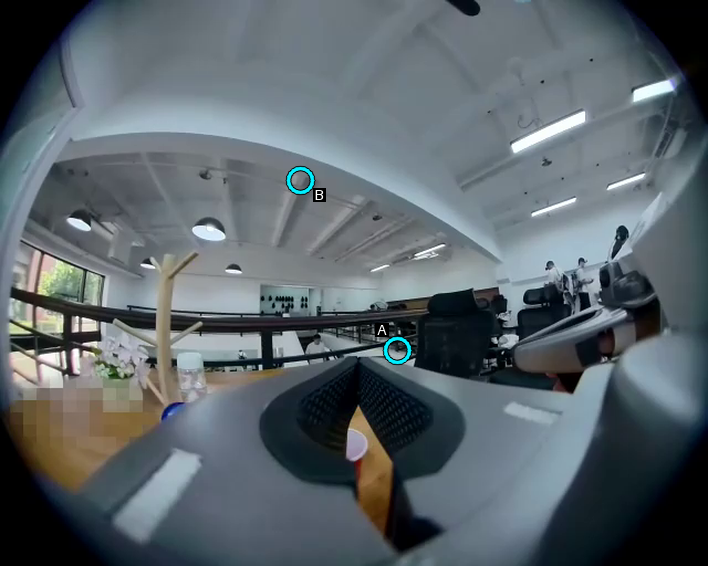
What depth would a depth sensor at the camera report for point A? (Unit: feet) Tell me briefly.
The range from the camera to point A is 11.1 feet.
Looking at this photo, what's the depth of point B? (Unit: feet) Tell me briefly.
The distance between the lens and point B is 9.9 feet.
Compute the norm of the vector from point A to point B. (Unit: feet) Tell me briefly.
Point B lies at a distance from point A of about 13.5 feet.
